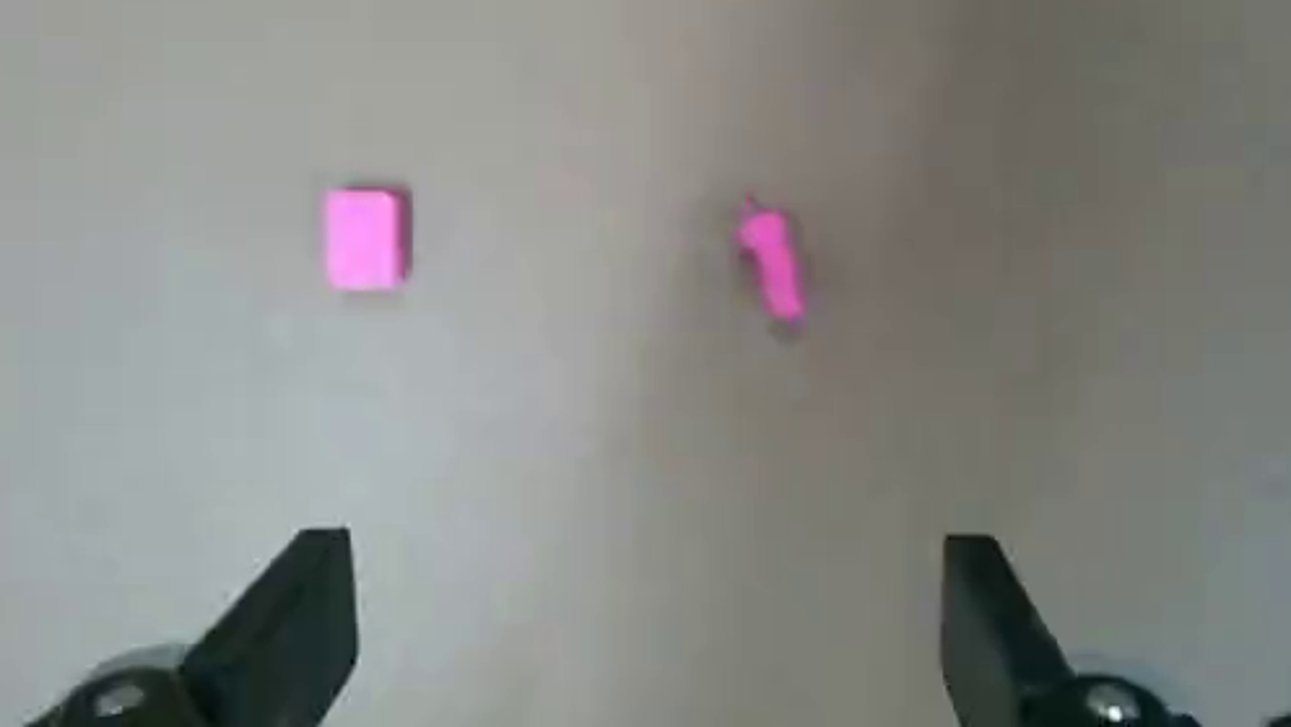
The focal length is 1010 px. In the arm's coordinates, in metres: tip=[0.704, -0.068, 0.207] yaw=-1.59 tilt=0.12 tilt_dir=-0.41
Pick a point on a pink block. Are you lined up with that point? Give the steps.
Pink block: at (367, 221)
Going straight down, the gripper lands at: (668, 354)
Gap right in the picture ≈ -0.104 m
Gap up in the picture ≈ 0.049 m
Picture right, in the arm's axes = (cos(yaw), sin(yaw)) = (cos(-1.59), sin(-1.59)) = (-0.019, -1.000)
Picture up, in the arm's axes = (-sin(yaw), cos(yaw)) = (1.000, -0.019)
Move = gap right × picture right + gap up × picture up = -0.104 × (-0.019, -1.000) + 0.049 × (1.000, -0.019) = (0.051, 0.103) m
Goal = tip + move = (0.704, -0.068) + (0.051, 0.103) = (0.755, 0.035) m
Distance to move = √(0.051² + 0.103²) = 0.115 m
Lined up (within 0.02 m)? 0.115 ≥ 0.02, so no
